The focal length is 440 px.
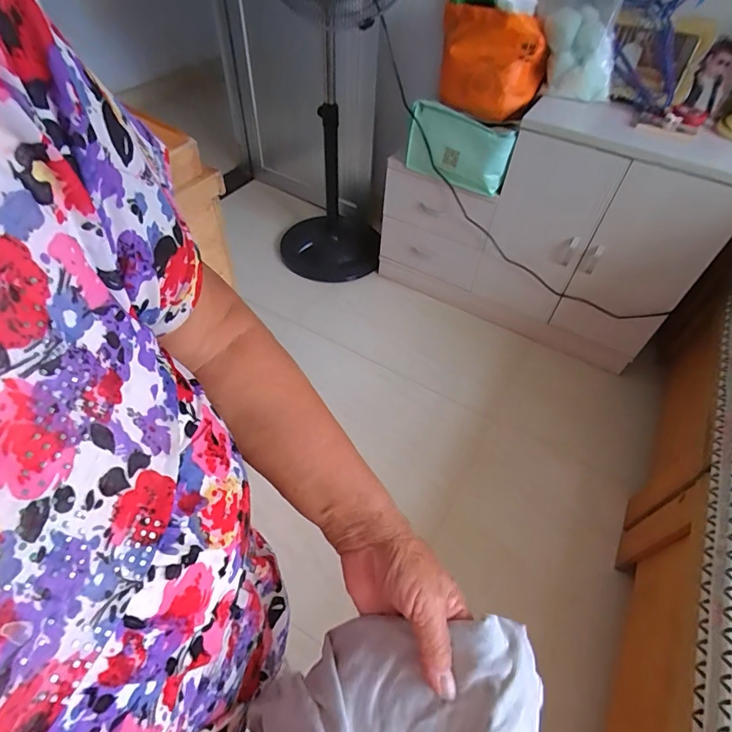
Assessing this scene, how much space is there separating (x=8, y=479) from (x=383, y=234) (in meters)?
1.670

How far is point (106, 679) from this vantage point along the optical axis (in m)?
0.163

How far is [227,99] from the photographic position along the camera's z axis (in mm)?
2180

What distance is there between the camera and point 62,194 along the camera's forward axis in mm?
166

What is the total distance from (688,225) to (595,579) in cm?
94.9

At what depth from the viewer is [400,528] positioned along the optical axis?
0.310 meters

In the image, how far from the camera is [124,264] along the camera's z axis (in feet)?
0.660

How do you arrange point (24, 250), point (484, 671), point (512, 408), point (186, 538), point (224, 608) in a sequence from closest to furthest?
point (24, 250) → point (186, 538) → point (224, 608) → point (484, 671) → point (512, 408)

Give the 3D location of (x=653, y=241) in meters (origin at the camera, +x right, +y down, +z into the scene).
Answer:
(0.787, -0.341, 1.210)

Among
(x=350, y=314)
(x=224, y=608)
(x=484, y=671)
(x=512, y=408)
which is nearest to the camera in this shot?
(x=224, y=608)

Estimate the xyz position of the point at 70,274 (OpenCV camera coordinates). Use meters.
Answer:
(-0.110, -0.034, 0.164)

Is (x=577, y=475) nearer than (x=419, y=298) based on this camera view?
Yes

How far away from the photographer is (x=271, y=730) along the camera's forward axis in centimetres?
27.2

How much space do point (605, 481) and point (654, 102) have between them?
1059mm

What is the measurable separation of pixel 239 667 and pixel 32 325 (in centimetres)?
27.0

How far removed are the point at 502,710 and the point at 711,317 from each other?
1461 millimetres

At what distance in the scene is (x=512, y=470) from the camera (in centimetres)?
133.9

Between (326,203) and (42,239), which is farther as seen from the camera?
(326,203)

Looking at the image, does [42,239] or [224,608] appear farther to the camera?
[224,608]

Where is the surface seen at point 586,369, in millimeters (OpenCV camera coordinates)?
(783, 13, 1570)

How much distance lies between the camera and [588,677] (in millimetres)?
1010

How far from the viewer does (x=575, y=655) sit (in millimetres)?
1026

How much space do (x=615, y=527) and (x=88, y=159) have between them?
56.01 inches
